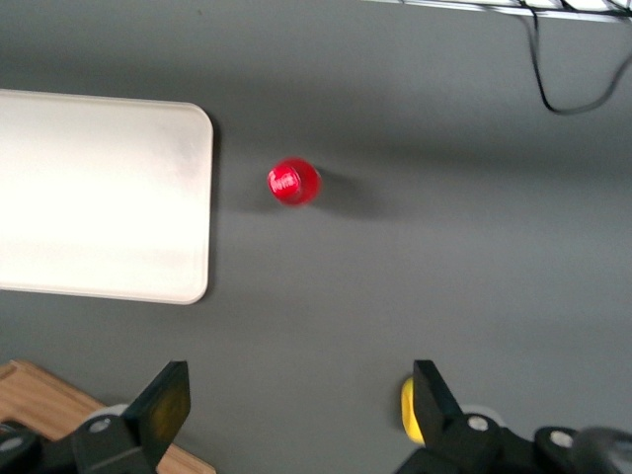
(1) please estimate depth for the spot at (163, 250)
I need it in cm.
Solution: 52.3 cm
(2) Estimate the camera's range to the spot at (540, 212). I need it in cm.
Solution: 50.9 cm
(3) What's the camera depth reading for the spot at (503, 271), in cm?
Solution: 52.1 cm
(4) Any idea how far the spot at (211, 355) is from the spot at (212, 28), in cm?
Solution: 44.3 cm
(5) Depth reading at the spot at (106, 54), in cm?
Solution: 49.1 cm
